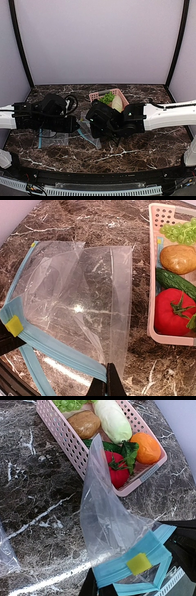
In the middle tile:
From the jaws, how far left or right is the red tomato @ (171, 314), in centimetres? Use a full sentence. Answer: For the fingers to line up with the red tomato @ (171, 314), the hand should shift 9.5 centimetres to the right.
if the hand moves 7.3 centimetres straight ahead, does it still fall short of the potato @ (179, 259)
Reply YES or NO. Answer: YES
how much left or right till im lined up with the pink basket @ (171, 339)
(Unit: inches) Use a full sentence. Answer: I need to move sideways to line up with the pink basket @ (171, 339), and the move is 3.3 inches to the right.
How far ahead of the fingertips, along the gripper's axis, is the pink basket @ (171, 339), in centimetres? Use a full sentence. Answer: The along-axis distance from the fingertips to the pink basket @ (171, 339) works out to 6.2 centimetres.
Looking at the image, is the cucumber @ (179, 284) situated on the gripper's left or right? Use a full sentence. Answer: Aligning the TCP with the cucumber @ (179, 284) requires a shift to the right.
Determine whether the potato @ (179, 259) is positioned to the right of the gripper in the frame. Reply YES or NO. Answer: YES
